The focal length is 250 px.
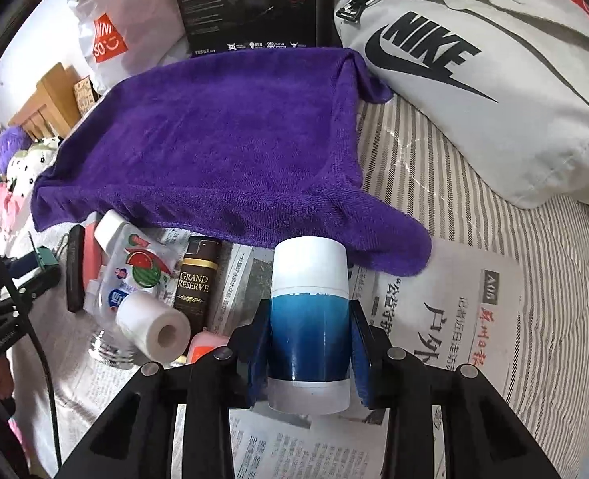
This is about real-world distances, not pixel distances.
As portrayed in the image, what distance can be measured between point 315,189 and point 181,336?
98 mm

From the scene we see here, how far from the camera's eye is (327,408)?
0.255 ft

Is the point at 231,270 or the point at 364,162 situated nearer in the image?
the point at 231,270

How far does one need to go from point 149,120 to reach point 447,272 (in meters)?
0.32

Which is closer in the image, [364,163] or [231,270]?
[231,270]

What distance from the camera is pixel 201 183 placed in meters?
0.17

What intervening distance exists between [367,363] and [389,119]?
0.21 m

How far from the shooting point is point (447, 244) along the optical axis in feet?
0.43

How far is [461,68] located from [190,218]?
0.706 feet

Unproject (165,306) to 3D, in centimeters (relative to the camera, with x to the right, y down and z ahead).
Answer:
(-6.2, 3.1, 10.3)

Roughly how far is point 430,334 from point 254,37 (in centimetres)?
38.9

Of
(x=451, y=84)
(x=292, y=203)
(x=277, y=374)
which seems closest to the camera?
(x=277, y=374)

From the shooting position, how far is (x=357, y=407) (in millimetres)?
101

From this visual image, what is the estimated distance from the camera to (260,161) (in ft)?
0.56

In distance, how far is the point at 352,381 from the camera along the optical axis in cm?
10.3

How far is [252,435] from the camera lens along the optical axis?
0.10 m

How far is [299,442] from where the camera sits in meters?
0.09

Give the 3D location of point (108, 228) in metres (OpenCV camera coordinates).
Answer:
(-0.127, -0.008, 0.132)

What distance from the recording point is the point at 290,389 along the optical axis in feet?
0.27

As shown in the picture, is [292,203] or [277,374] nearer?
[277,374]

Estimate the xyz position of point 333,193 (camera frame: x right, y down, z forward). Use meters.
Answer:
(0.017, -0.021, 0.109)

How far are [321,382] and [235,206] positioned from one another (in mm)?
88

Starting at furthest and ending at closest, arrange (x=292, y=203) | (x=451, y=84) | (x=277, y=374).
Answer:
(x=451, y=84) → (x=292, y=203) → (x=277, y=374)
